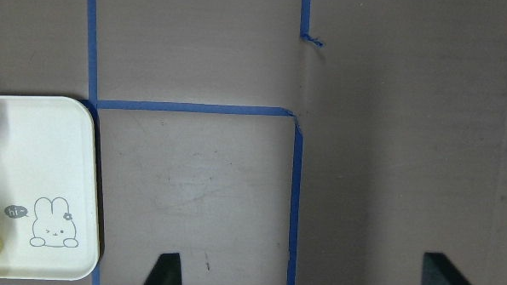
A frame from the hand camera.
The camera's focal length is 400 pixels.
Could you work out how far sideways the hand needs to shift to line up with the bunny drawing at <54, 228>? (in mm) Digits only. Use signs: + is right. -282
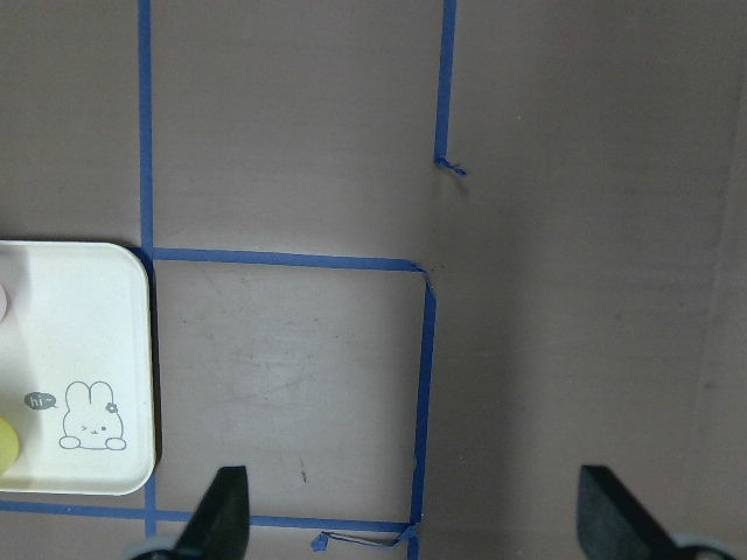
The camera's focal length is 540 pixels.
Could you work out how far sideways the hand needs to shift to line up with the bunny drawing at <91, 422>? (in mm) Digits only. Use signs: + is right. -266
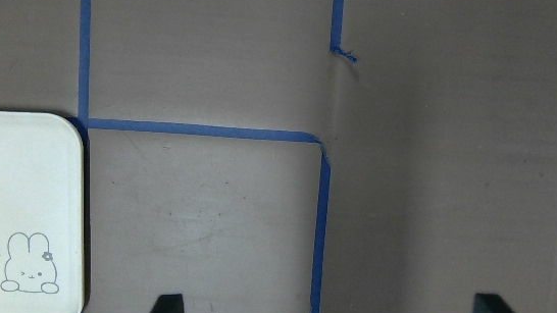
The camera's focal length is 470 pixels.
Could you work out how far sideways the hand needs to shift to line up with the bunny drawing at <30, 268>? (in mm) Digits only. Use signs: + is right. -284
